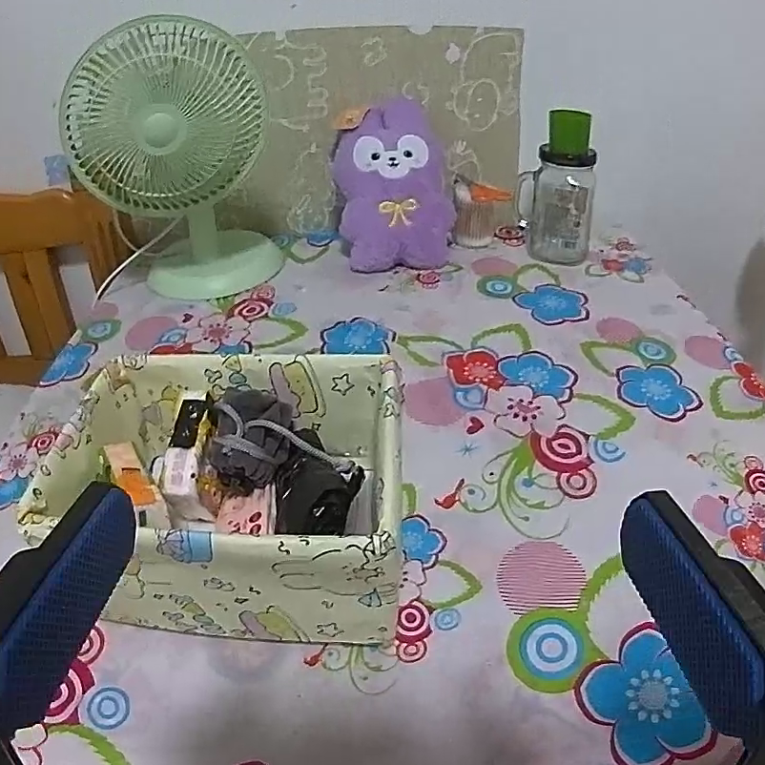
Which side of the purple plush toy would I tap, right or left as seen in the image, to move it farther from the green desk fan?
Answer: left
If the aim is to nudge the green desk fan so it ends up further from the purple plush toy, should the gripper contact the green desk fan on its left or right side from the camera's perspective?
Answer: right
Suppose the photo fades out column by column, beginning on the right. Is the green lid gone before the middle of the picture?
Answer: yes
